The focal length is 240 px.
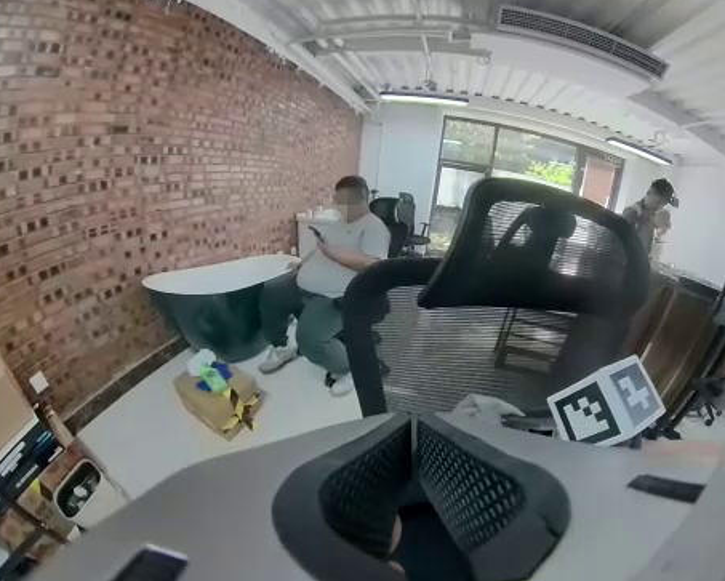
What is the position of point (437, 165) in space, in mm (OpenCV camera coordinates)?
(1102, -1952, 3341)

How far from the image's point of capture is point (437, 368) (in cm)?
30.7

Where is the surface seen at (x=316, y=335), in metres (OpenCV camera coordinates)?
(-0.229, 0.218, 1.192)

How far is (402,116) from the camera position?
3.240m

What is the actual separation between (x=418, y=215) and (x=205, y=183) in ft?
9.639

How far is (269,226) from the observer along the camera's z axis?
2.324 meters

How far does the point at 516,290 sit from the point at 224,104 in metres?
2.184

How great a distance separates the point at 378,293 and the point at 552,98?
365.7cm

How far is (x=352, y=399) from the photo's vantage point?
4.450ft

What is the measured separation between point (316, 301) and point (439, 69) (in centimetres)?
298.0

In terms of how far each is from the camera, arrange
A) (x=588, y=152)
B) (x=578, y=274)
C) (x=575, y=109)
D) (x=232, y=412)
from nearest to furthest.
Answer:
(x=578, y=274), (x=232, y=412), (x=575, y=109), (x=588, y=152)

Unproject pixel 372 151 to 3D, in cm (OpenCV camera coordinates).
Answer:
(8.3, -222.3, 355.8)

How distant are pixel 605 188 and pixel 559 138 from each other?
112.5 centimetres

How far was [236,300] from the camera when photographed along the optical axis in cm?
137.4

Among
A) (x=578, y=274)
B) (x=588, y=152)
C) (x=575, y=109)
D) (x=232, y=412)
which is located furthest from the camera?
(x=588, y=152)

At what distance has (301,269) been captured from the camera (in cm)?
145.0

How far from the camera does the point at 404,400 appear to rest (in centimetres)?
32.4

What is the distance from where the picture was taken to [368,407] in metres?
0.325

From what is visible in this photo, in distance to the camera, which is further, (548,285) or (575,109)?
(575,109)

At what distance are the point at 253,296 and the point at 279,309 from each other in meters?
0.173

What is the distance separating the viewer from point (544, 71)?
122.7cm

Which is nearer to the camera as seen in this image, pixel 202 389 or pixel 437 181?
pixel 202 389
